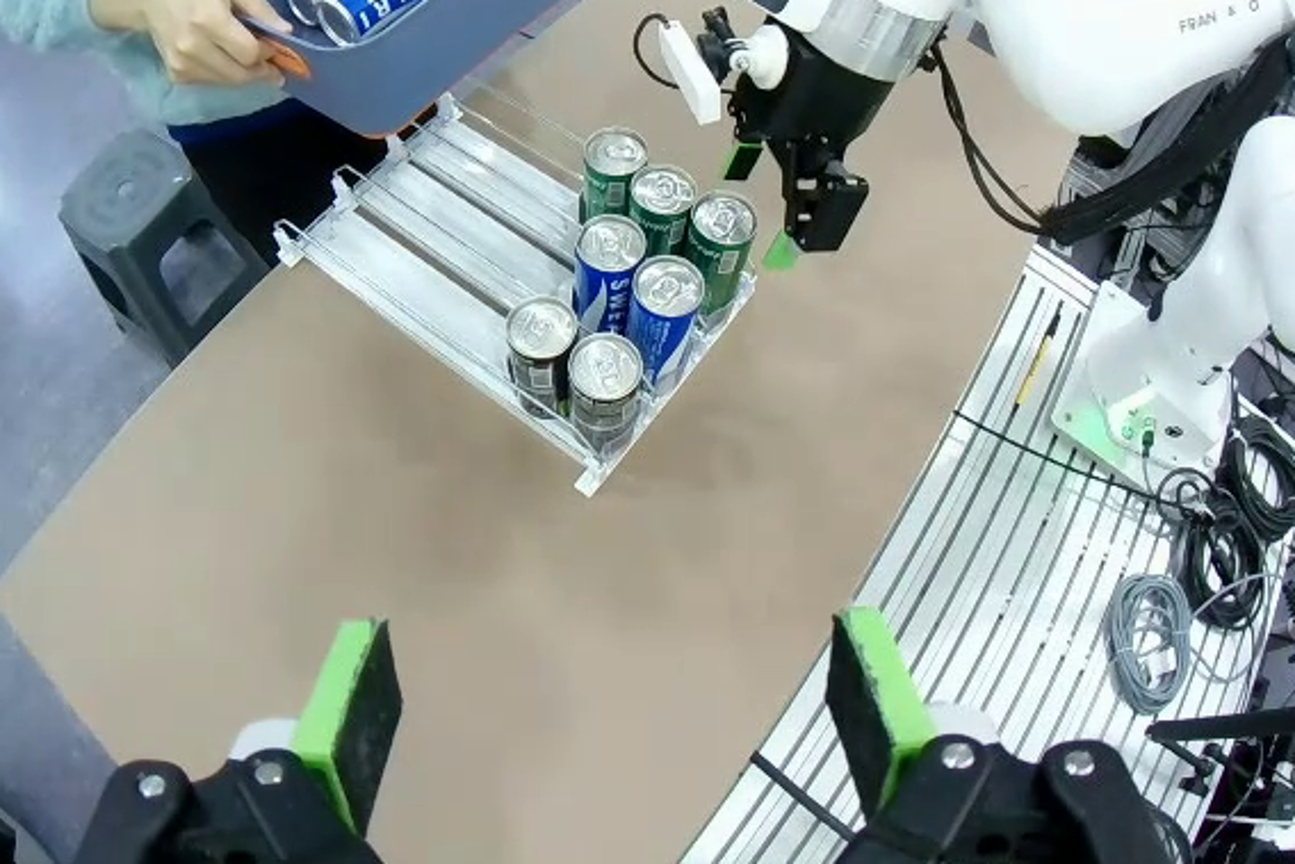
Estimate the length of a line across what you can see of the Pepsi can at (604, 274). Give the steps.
Physical size ≈ 4.2 cm
Opposite edges: (576, 270), (632, 278)
Size in pixels = √((632 - 576)² + (278 - 270)²) = 57 px
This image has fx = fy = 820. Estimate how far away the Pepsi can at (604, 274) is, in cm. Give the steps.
Distance = focal length × physical size / size in pixels = 820 × 4.2 / 57 = 60.4 cm
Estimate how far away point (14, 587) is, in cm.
58.6
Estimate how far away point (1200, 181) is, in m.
1.773
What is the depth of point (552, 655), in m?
0.603
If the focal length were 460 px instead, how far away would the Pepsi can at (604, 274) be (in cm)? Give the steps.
Distance = focal length × physical size / size in pixels = 460 × 4.2 / 57 = 33.9 cm
